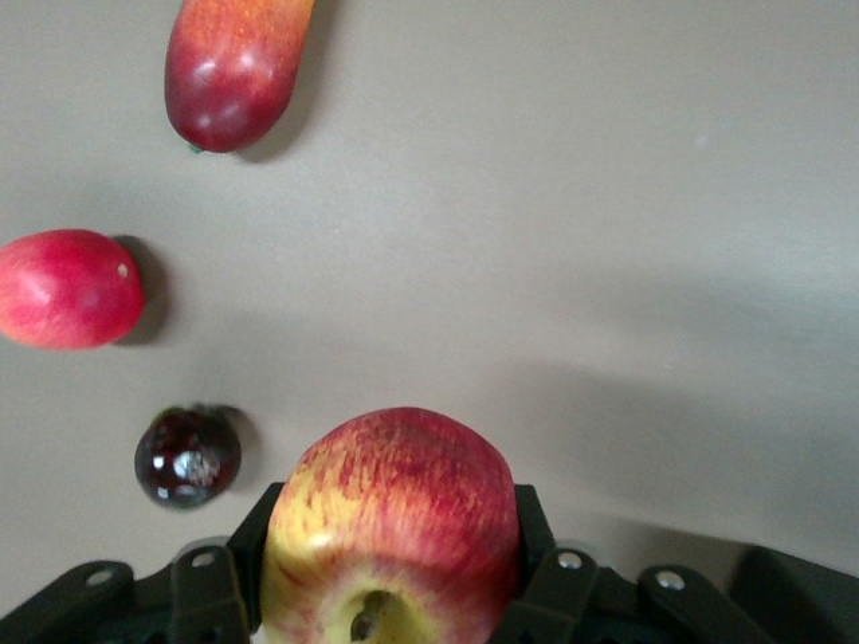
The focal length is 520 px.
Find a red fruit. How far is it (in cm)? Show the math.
Pixel: (234, 52)
Edges: (165, 75), (295, 75)
Span in pixels = 295 − 165 = 130 px
True span ≈ 6.7 cm
Depth = focal length × true span ÷ span in pixels = 520 × 6.7 ÷ 130 = 26.8 cm
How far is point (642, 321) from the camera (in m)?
0.29
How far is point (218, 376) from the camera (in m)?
0.34
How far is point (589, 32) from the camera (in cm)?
27.8
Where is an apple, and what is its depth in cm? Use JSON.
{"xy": [392, 544], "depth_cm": 11.3}
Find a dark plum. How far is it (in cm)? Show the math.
Pixel: (189, 450)
Edges: (187, 408), (187, 509)
Span in pixels = 509 − 408 = 101 px
True span ≈ 6.0 cm
Depth = focal length × true span ÷ span in pixels = 520 × 6.0 ÷ 101 = 30.9 cm
